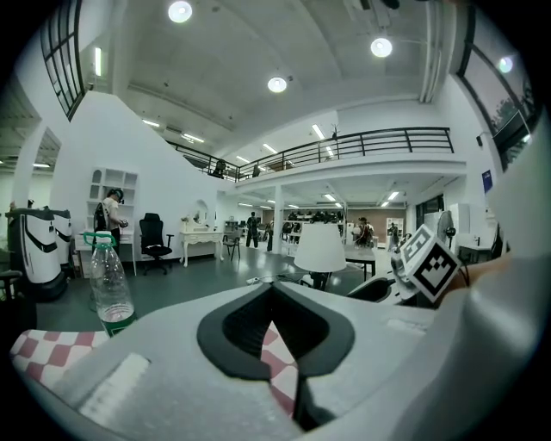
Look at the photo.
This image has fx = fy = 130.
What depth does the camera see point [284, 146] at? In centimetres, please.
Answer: 687.2 cm.
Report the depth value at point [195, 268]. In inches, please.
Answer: 99.1 in.
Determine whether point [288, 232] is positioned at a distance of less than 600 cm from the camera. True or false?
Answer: True.
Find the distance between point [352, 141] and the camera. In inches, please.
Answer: 118.8 in.
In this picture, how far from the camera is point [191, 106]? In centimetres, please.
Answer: 402.3 cm.
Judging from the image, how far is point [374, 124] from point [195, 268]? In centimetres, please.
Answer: 607.8 cm.
